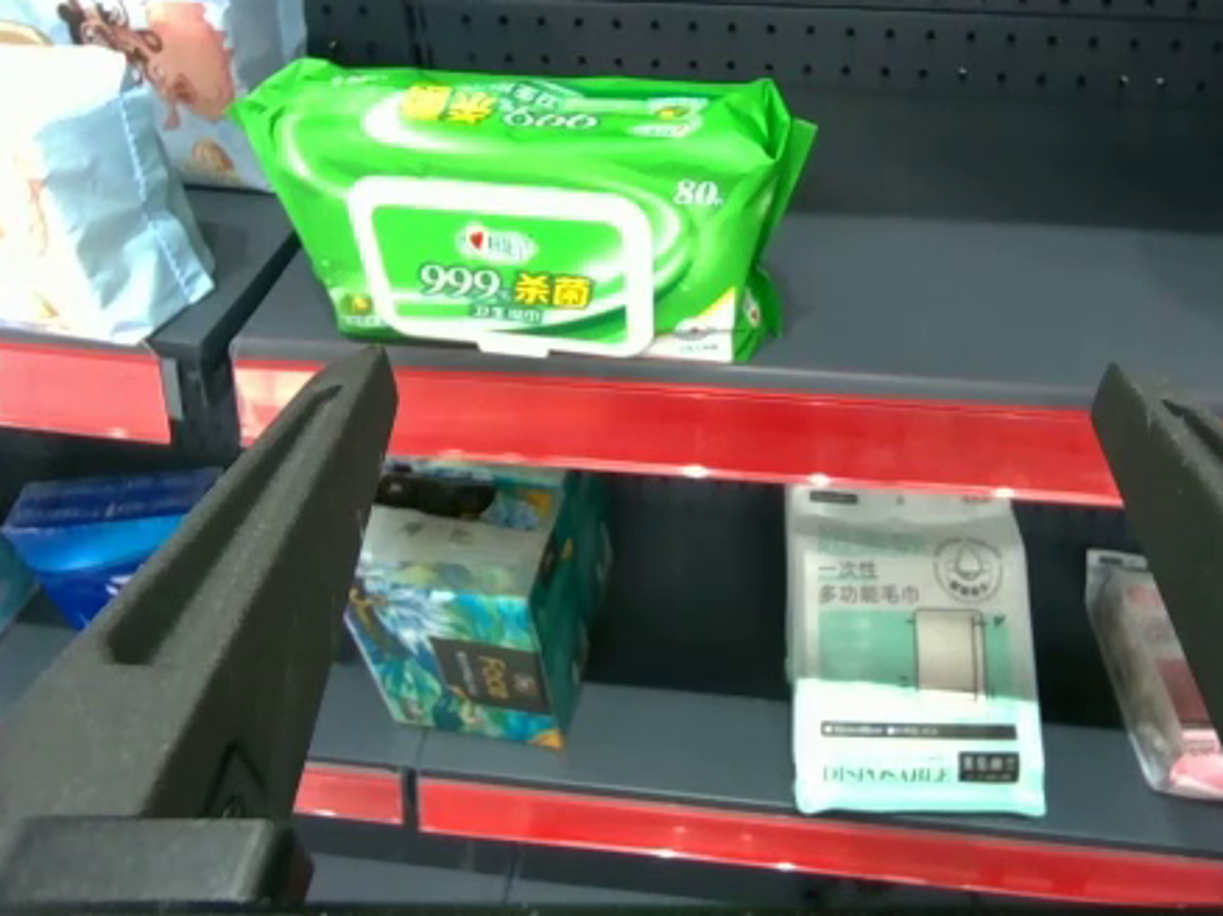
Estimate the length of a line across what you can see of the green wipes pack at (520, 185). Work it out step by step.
Real size ≈ 10.4 cm
Edges: (513, 349), (525, 76)
Size in the image = √((525 - 513)² + (349 - 76)²) = 273 px
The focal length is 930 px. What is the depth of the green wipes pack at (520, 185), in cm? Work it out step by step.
Distance = focal length × real size / size in the image = 930 × 10.4 / 273 = 35.4 cm
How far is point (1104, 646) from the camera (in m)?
0.74
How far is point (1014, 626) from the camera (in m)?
0.66
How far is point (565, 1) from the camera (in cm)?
56.8
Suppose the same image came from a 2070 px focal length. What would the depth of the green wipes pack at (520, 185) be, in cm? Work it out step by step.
Distance = focal length × real size / size in the image = 2070 × 10.4 / 273 = 78.9 cm
